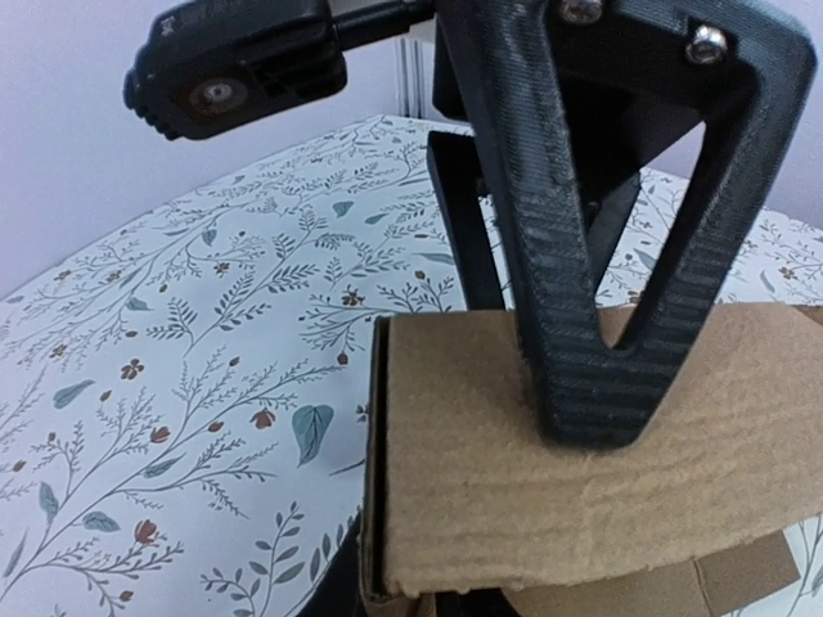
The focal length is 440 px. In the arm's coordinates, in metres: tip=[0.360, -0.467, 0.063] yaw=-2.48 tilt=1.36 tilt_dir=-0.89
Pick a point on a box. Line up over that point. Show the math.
Box: pixel (664, 526)
Going straight down, the gripper lands at: (417, 594)
Offset right in the picture: about 0.037 m
Offset up in the picture: about -0.022 m (as if seen from straight overhead; perspective puts the point's pixel above the landing spot)
Picture right, in the arm's axes = (cos(yaw), sin(yaw)) = (cos(-2.48), sin(-2.48)) = (-0.789, -0.614)
Picture up, in the arm's axes = (-sin(yaw), cos(yaw)) = (0.614, -0.789)
Move = offset right * picture right + offset up * picture up = 0.037 * (-0.789, -0.614) + (-0.022) * (0.614, -0.789) = (-0.043, -0.005) m
New position = tip + move = (0.360, -0.467) + (-0.043, -0.005) = (0.317, -0.472) m
Distance to move = sqrt((-0.043)^2 + (-0.005)^2) = 0.043 m
Lined up before moving (within 0.02 m)? 0.043 >= 0.02, so no
